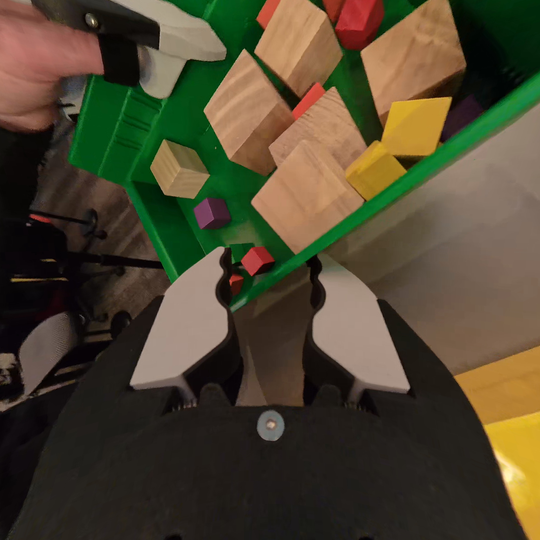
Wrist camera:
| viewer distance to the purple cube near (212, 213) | 218 mm |
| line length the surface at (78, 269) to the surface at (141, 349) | 2415 mm |
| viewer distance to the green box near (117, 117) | 197 mm |
